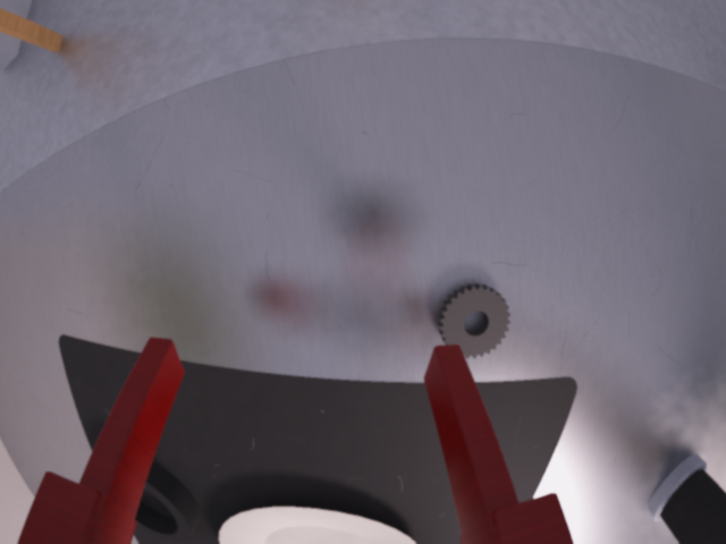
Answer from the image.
Question: Report the depth value at the gear seen at (463, 307). Report lengths in centimeters. Number only.
Answer: 16.3

Question: What is the depth value of the spot at pixel (162, 196) in centimeters? Number only.
Answer: 16.6

Question: the spot at pixel (429, 86) vs the spot at pixel (133, 319), which is further away
Answer: spot at pixel (133, 319)

Question: What is the direct line distance between the spot at pixel (429, 86) and the spot at pixel (575, 237) in centimeters? Number only.
Answer: 11.9

